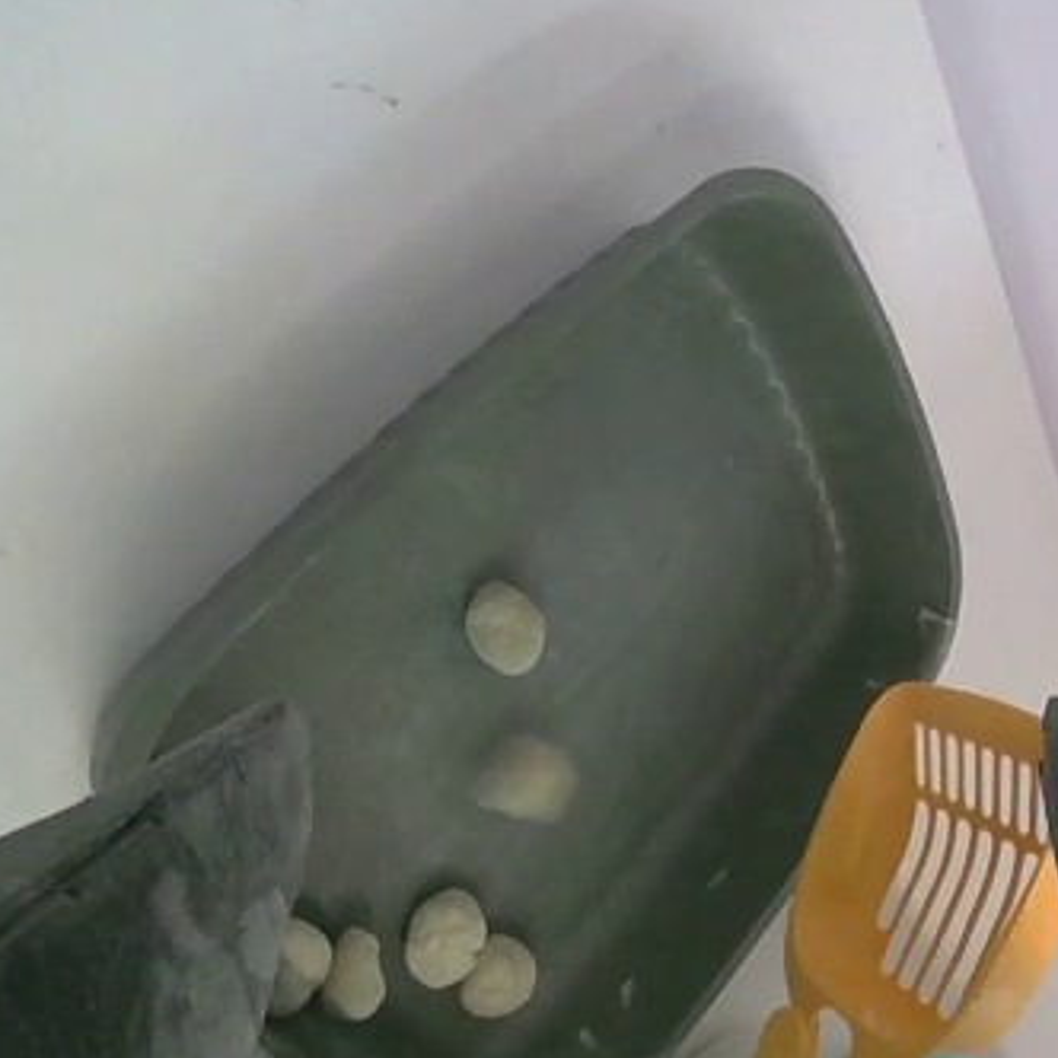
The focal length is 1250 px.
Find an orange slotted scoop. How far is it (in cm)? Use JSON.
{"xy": [925, 925], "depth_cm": 37.0}
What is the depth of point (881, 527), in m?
0.579
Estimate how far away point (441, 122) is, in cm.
42.5
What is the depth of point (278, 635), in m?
0.405
